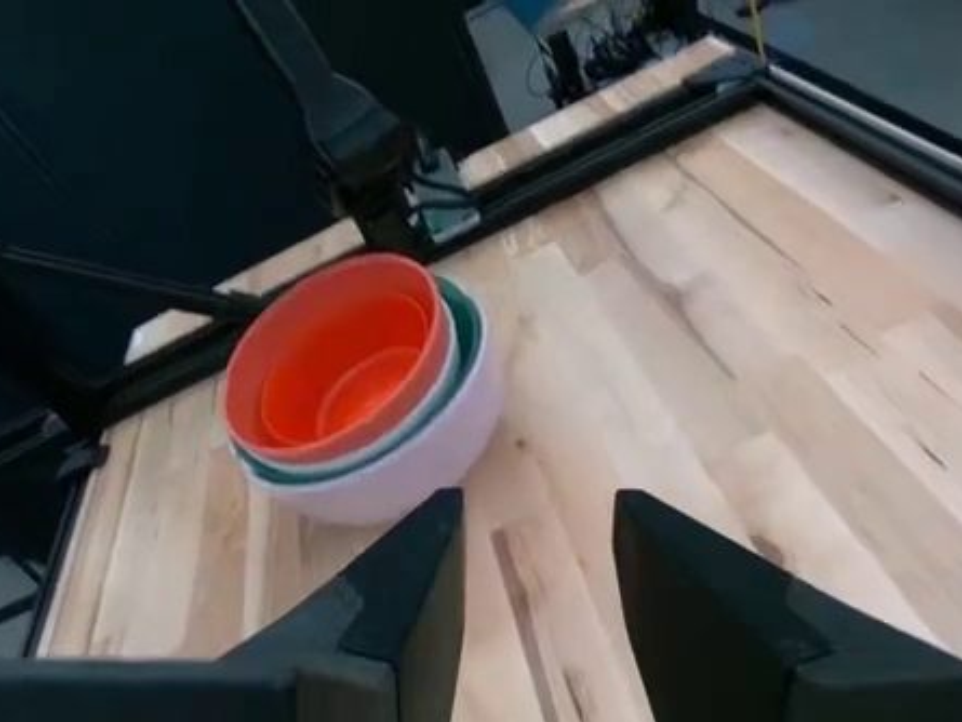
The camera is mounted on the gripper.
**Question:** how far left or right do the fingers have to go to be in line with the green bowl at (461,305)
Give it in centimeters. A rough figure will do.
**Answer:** 2 to the left

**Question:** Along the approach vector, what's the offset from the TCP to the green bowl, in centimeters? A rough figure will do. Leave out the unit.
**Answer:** 34

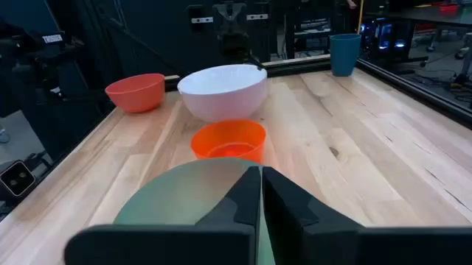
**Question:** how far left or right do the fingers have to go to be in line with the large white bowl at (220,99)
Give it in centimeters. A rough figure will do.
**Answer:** 4 to the left

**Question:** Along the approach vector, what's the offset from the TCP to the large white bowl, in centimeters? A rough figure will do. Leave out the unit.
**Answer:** 32

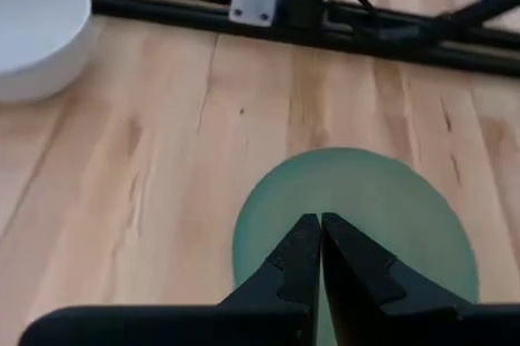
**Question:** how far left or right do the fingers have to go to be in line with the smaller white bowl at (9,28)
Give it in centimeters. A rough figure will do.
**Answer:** 28 to the left

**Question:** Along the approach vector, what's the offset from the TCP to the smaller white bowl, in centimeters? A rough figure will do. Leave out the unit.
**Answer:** 28

